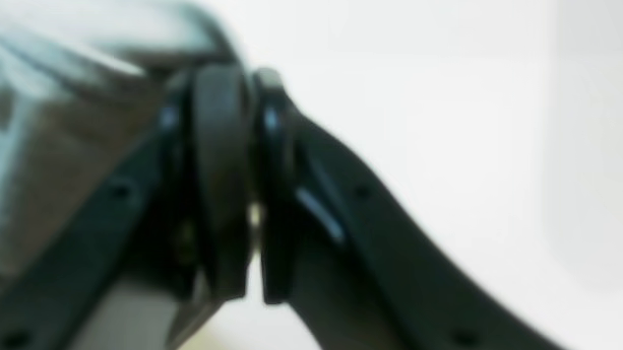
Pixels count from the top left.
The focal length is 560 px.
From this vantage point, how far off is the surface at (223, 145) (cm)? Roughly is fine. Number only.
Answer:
9
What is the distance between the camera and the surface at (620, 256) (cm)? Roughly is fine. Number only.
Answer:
31
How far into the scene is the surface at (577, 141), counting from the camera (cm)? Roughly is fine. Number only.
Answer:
34
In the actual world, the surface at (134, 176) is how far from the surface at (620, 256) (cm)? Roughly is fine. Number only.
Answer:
30
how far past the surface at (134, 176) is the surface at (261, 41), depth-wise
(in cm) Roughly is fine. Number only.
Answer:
23
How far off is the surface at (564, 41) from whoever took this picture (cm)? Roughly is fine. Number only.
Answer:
36
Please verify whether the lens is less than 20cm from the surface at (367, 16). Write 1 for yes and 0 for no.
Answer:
0
